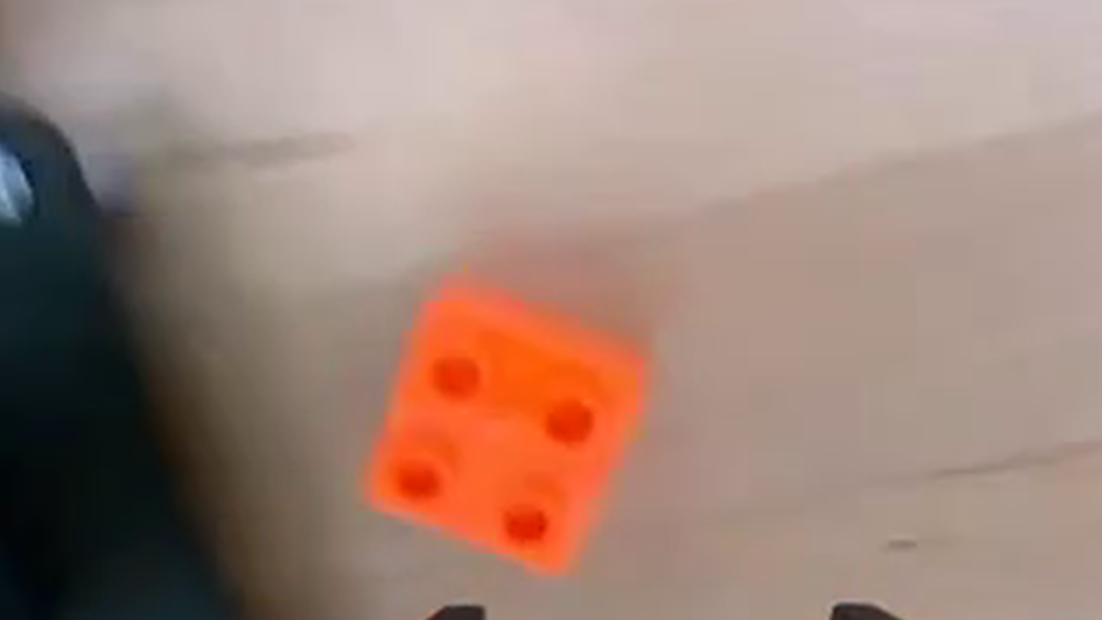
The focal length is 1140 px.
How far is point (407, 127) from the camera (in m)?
0.17
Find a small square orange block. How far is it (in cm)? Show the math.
Location: (509, 432)
Edge pixels: (461, 537), (550, 309)
Size in the image = sqrt((550 - 461)**2 + (537 - 309)**2) = 245 px
Real size ~ 3.7 cm
Distance = focal length * real size / size in the image = 1140 * 3.7 / 245 = 17.2 cm
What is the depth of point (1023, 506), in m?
0.18
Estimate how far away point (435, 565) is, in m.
0.20
